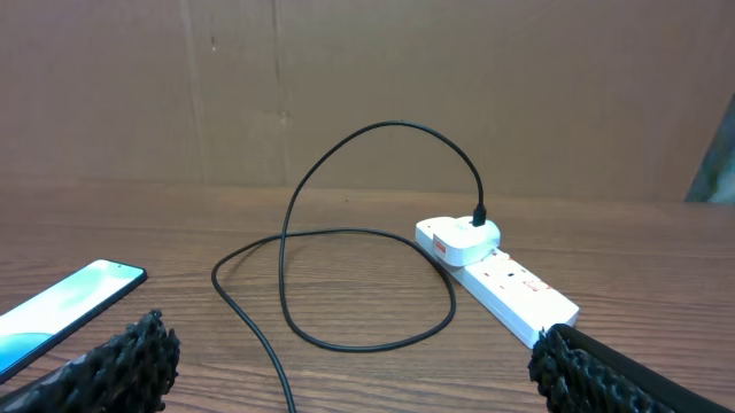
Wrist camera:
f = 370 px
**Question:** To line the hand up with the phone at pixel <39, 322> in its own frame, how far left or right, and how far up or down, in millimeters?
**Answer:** Left: 297 mm, down: 166 mm.

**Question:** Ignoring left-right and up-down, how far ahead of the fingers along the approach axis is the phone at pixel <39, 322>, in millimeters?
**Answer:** ~187 mm.

